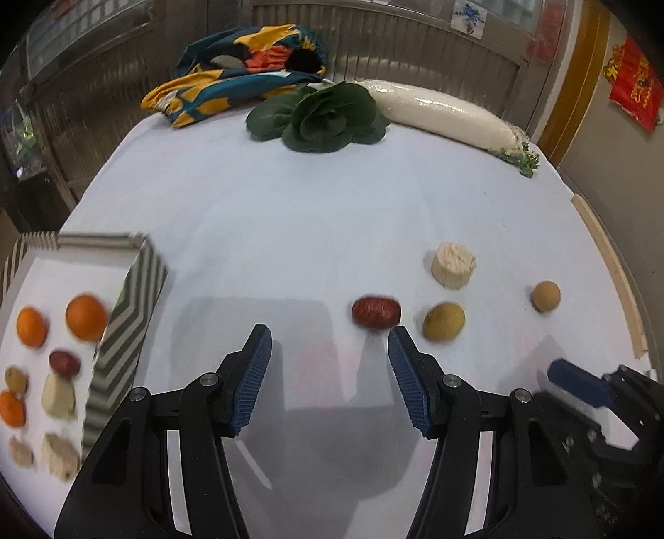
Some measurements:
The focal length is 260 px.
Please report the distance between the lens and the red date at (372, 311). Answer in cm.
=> 13.5
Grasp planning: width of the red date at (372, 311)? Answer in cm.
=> 1.8
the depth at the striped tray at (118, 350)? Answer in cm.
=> 9.5
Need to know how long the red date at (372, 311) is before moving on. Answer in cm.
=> 2.7
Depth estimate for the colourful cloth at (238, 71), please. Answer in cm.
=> 28.3
